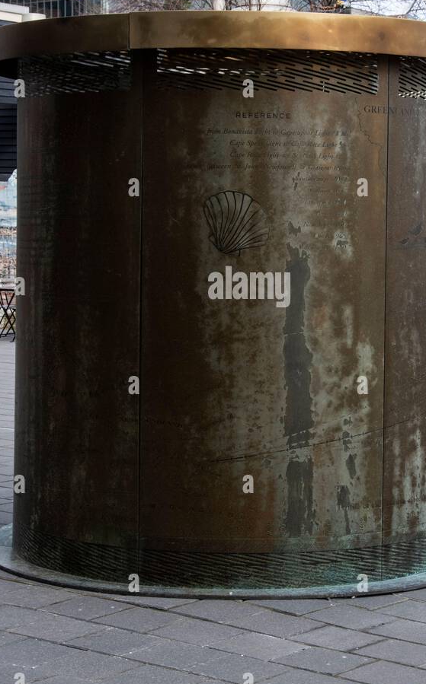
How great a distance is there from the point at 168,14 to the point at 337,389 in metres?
1.79

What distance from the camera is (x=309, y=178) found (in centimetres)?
556

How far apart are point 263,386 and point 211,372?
0.77 ft

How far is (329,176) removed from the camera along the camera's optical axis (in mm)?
5594

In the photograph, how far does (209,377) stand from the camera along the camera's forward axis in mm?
5584

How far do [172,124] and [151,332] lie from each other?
3.00 feet

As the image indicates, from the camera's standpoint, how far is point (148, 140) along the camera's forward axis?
556 centimetres

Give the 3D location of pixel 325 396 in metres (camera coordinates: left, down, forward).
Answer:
(-0.50, 0.24, 5.64)

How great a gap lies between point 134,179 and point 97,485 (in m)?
1.38

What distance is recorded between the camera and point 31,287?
606 cm

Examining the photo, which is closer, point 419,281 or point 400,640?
point 400,640

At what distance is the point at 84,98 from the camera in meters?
5.71

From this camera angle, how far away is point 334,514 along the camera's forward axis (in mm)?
5683

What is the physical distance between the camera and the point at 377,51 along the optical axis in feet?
18.3

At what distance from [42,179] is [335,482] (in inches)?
76.5

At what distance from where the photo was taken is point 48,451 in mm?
5959

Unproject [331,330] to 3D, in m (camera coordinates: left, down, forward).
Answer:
(-0.53, -0.05, 5.65)

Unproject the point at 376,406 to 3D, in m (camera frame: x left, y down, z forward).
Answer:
(-0.74, 0.29, 5.76)

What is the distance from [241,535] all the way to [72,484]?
2.71ft
